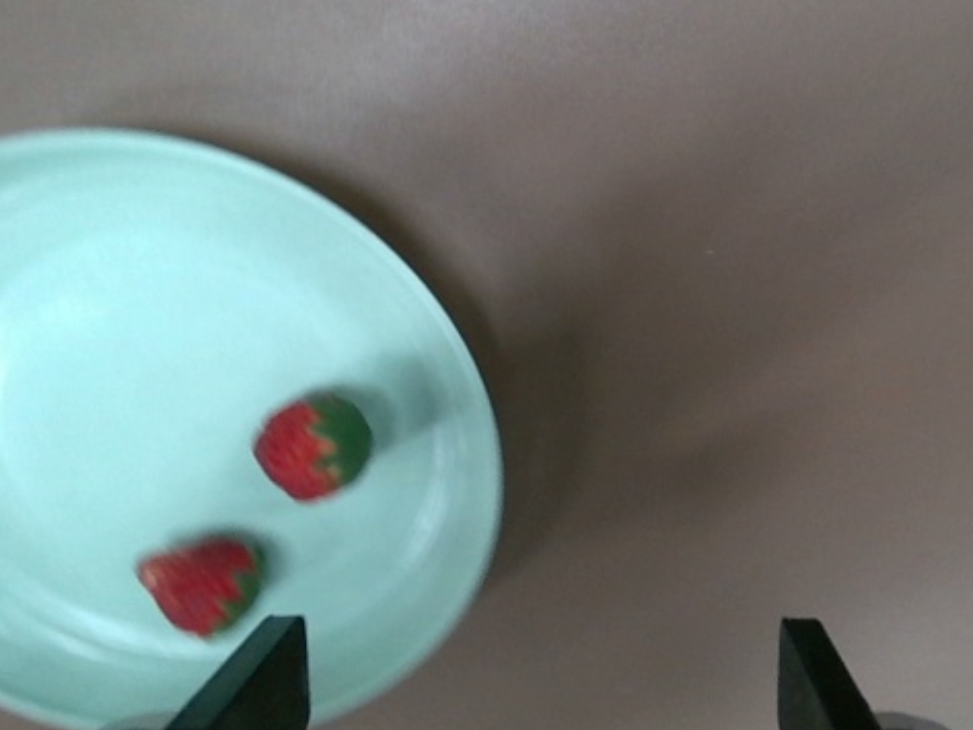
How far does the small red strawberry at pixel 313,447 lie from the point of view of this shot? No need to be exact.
23 centimetres
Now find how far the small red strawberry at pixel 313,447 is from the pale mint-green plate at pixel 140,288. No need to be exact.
7 centimetres
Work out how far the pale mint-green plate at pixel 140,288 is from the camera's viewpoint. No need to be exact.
23 centimetres
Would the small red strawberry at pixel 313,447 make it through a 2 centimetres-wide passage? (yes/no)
no
